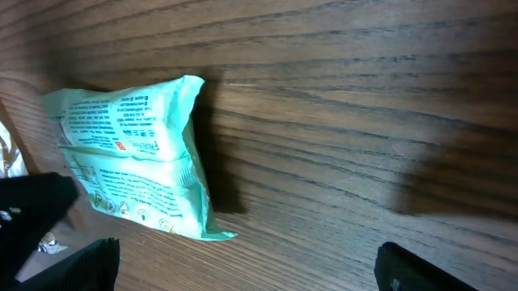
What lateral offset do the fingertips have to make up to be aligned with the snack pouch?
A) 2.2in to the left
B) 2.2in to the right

A)

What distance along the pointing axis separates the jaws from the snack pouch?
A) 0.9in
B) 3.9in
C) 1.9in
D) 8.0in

C)

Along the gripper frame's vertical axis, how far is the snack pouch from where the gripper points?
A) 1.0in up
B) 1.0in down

A)

